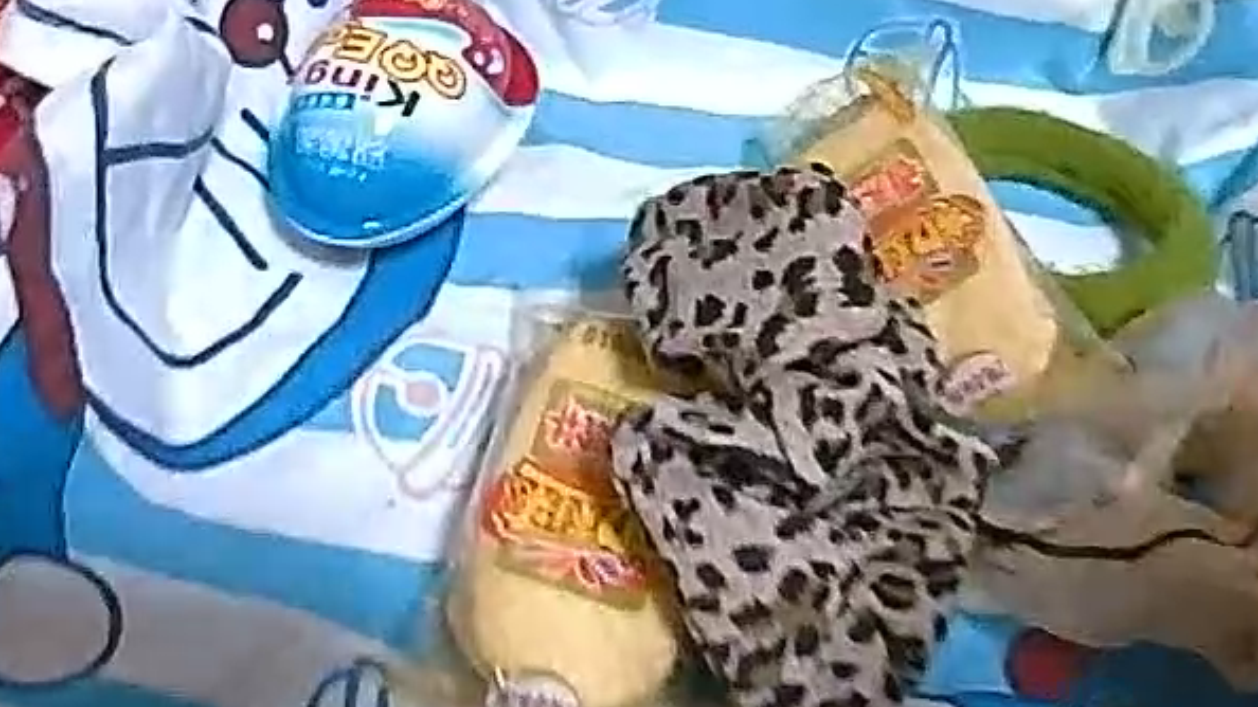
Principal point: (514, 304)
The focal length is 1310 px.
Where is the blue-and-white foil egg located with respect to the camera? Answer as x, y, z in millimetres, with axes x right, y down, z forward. -21, -40, 258
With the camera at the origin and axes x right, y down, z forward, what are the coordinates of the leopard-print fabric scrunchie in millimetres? 46, 18, 197
